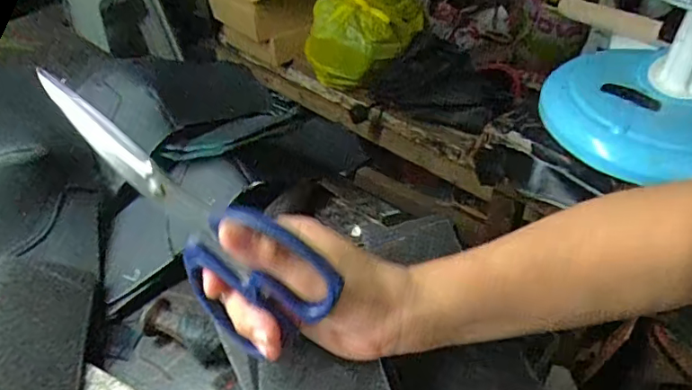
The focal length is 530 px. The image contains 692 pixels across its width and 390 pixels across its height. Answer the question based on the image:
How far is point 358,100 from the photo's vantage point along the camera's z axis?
3.950ft

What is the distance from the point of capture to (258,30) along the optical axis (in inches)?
49.15

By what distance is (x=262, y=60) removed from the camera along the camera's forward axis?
4.485 feet

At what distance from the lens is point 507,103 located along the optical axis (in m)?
1.003

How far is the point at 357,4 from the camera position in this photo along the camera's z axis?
1.108 metres

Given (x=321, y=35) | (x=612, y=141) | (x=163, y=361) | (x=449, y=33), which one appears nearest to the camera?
(x=163, y=361)

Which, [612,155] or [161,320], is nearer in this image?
[161,320]

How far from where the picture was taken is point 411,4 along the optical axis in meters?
1.283

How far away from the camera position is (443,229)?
421mm

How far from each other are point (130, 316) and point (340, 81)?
33.87 inches

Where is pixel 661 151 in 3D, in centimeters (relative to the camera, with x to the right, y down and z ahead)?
(36.8, -5.1, 61.2)

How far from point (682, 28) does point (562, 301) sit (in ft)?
1.716

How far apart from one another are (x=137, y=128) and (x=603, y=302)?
390mm

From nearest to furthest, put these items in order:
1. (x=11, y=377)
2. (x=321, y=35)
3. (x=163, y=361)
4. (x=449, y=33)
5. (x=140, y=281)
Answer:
(x=11, y=377) < (x=163, y=361) < (x=140, y=281) < (x=321, y=35) < (x=449, y=33)

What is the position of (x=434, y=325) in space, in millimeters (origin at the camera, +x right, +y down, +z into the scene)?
(51, 75, 302)

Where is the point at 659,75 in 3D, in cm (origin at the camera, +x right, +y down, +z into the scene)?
(41.0, -15.6, 68.8)

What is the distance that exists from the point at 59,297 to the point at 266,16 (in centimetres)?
97.6

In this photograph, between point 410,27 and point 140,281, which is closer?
point 140,281

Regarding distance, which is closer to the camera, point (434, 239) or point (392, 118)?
point (434, 239)

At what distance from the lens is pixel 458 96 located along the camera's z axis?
1030 mm

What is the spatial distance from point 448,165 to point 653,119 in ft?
1.481

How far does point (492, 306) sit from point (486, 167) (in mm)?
449

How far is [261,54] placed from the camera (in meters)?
1.352
